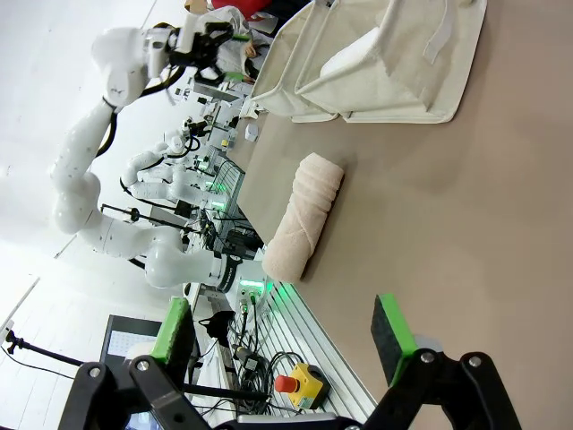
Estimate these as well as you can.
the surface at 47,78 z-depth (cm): 371.7
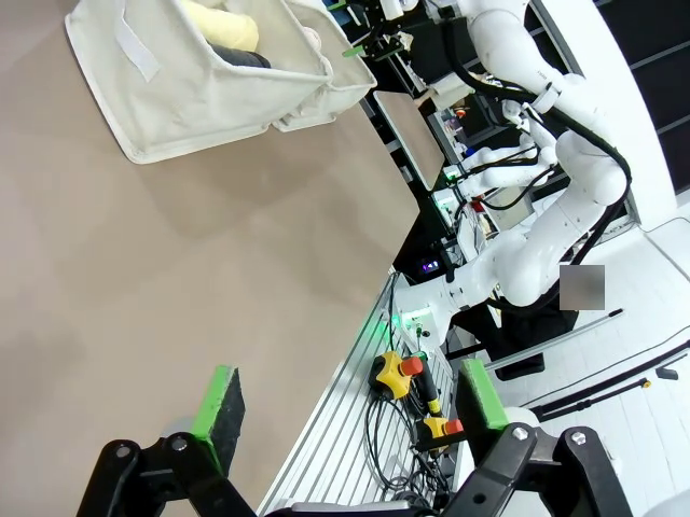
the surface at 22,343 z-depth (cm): 18.7
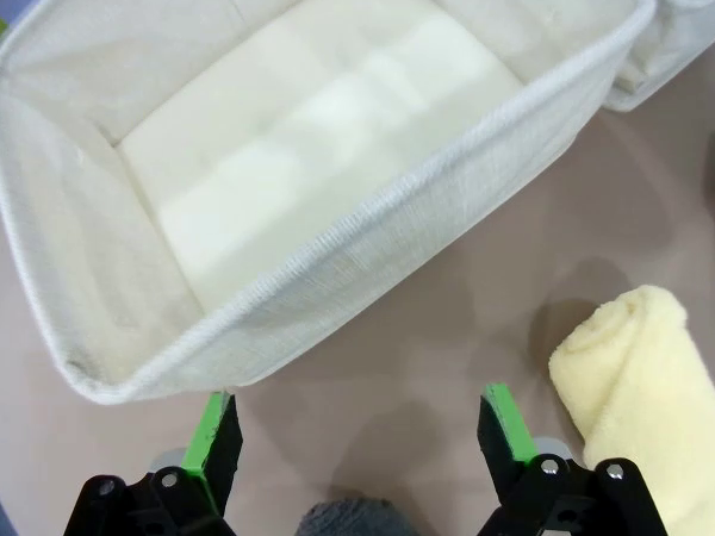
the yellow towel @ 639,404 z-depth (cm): 16.8
